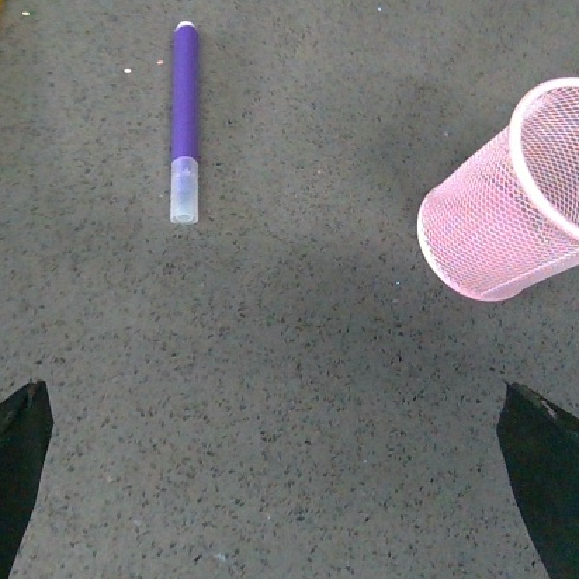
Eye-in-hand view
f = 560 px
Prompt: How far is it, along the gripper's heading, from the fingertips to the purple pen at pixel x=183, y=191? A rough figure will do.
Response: 21 centimetres

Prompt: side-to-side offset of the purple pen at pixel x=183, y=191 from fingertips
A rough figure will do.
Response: 3 centimetres left

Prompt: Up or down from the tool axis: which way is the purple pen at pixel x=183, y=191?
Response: down

